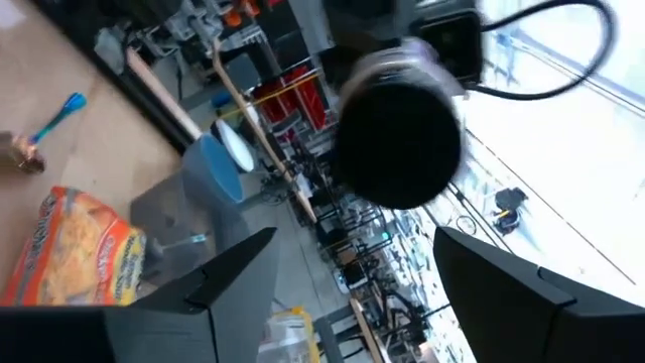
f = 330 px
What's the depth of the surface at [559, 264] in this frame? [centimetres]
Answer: About 367.5 cm.
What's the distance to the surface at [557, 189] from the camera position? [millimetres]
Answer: About 3484 mm.
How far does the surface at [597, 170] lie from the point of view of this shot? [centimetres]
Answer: About 293.3 cm.
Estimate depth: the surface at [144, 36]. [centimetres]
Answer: About 187.6 cm.
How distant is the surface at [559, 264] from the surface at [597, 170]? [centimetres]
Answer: About 129.6 cm.
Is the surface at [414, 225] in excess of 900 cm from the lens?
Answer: No.
